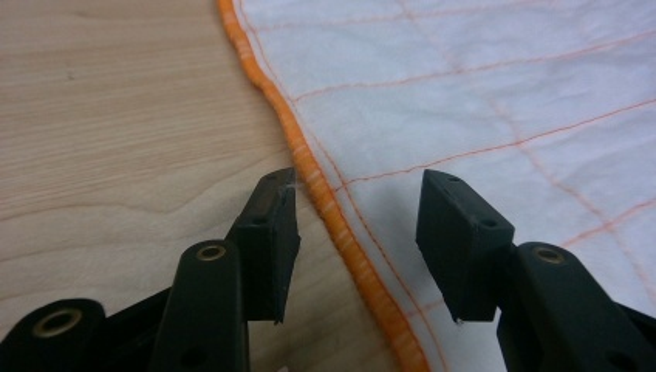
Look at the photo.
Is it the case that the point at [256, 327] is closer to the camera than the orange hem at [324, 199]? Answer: yes
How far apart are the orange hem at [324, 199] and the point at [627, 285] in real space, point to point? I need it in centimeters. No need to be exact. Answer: Just about 11 centimeters.
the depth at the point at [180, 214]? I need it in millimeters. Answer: Maybe 108 millimeters.
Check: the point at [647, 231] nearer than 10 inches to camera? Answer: yes
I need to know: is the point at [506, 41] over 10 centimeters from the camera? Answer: yes
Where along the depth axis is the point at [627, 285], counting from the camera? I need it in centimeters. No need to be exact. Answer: About 11 centimeters.
